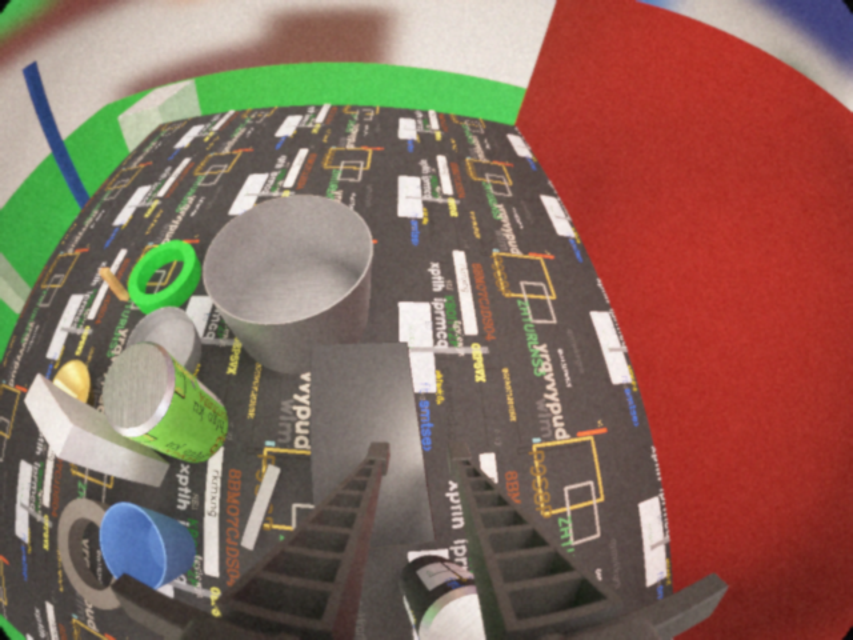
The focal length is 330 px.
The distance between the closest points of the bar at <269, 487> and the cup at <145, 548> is 5 cm.
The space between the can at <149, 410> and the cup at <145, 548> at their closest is 5 cm.
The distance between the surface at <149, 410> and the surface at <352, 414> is 15 cm.
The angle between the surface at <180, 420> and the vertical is 0°.
